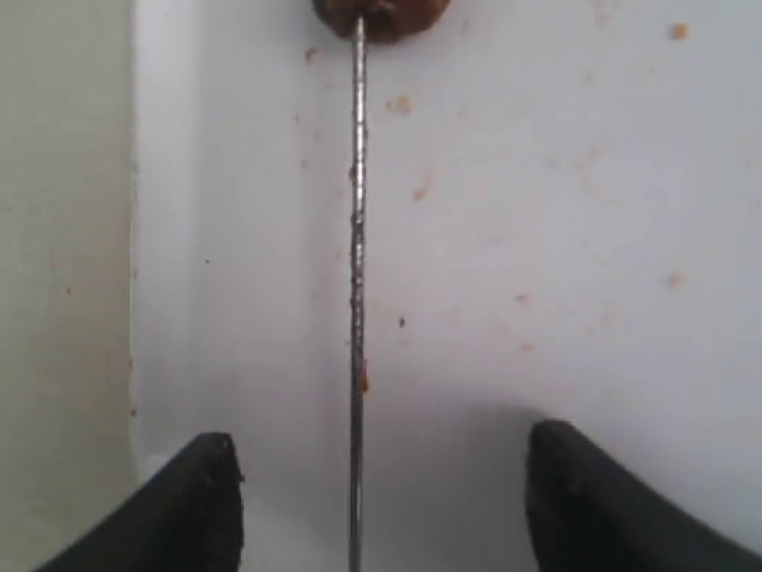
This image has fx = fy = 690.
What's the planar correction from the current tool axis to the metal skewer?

Lining the jaws up with the metal skewer requires a translation of 0.003 meters left and 0.070 meters up.

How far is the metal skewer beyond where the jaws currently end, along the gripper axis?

For the fingertips to be even with the metal skewer, the arm must advance 0.046 meters.

